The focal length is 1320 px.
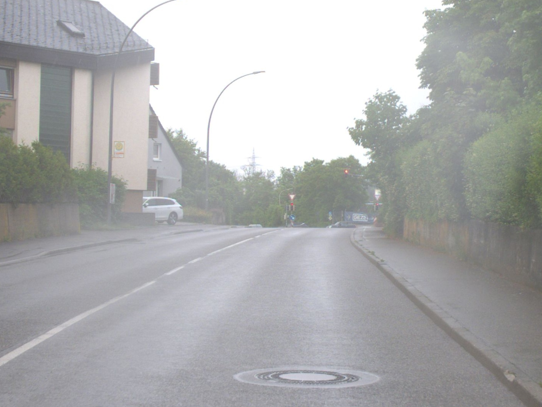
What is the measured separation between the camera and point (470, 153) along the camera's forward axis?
2598 cm

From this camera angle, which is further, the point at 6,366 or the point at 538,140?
the point at 538,140

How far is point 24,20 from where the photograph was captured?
2358 inches

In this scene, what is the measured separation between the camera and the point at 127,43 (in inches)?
2503

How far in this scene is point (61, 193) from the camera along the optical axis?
135ft

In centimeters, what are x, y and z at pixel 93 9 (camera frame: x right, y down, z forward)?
(-892, -966, 6626)

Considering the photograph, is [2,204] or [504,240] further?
[2,204]

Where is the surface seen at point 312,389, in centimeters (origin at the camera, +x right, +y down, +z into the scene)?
(31, 140, 999)

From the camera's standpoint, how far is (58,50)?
5858 centimetres

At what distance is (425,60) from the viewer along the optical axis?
43473 mm

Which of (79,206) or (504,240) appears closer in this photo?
(504,240)

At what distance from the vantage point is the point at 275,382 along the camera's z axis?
10.3 meters

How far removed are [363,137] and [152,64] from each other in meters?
23.1

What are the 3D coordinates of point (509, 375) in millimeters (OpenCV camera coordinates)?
(1880, 1343, 10344)

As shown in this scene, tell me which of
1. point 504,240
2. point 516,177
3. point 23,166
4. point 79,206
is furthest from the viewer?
point 79,206

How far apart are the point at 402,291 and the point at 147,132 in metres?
46.6

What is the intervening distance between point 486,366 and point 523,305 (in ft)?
16.5

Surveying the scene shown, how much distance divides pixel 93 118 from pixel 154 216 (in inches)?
236

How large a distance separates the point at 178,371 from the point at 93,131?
50532mm

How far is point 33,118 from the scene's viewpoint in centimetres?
5789

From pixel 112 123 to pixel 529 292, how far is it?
4731 centimetres

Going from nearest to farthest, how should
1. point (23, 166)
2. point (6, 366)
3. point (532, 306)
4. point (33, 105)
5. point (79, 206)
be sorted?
point (6, 366) → point (532, 306) → point (23, 166) → point (79, 206) → point (33, 105)

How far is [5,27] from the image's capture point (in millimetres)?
57555
